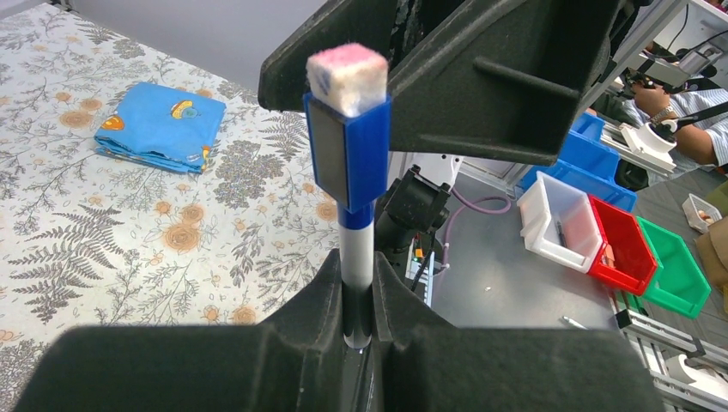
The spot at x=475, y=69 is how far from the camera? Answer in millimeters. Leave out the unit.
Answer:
94
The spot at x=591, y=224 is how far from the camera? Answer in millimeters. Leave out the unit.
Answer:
706
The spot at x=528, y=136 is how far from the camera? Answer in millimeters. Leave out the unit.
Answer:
121
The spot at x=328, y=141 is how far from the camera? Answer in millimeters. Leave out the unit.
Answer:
71
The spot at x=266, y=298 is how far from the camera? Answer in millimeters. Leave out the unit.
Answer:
478
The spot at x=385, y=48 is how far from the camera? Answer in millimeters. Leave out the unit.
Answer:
131
